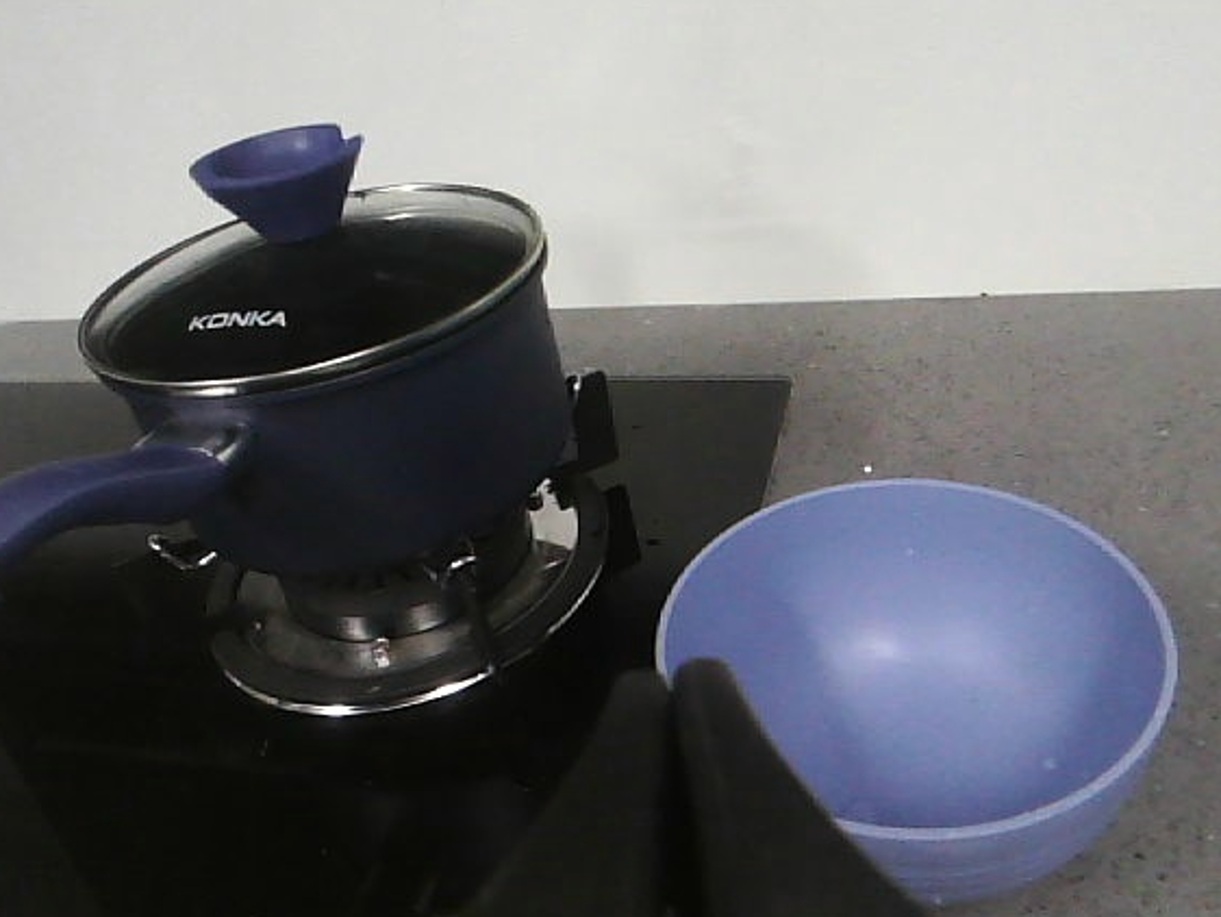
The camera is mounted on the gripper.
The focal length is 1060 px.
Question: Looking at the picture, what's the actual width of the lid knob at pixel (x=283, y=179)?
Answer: The lid knob at pixel (x=283, y=179): about 4.9 cm.

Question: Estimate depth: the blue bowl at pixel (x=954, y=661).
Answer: Roughly 37.4 cm.

